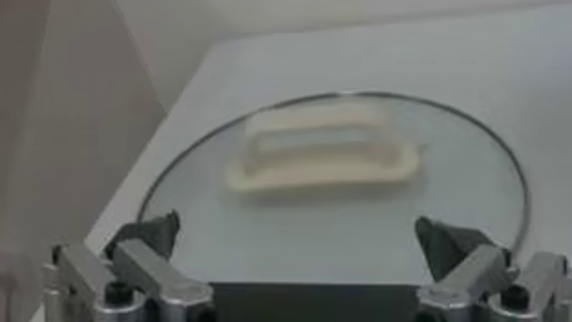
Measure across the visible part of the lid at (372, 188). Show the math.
True size: about 28.1 cm
Edges: (152, 188), (527, 188)
Apparent size = 527 - 152 = 375 px
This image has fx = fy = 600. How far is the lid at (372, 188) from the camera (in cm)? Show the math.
Distance from the camera = focal length * true size / apparent size = 600 * 28.1 / 375 = 45.0 cm
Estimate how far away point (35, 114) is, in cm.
87.4
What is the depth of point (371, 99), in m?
0.543
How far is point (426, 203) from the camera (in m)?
0.411
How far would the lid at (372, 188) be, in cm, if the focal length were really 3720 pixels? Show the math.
Distance from the camera = focal length * true size / apparent size = 3720 * 28.1 / 375 = 278.8 cm
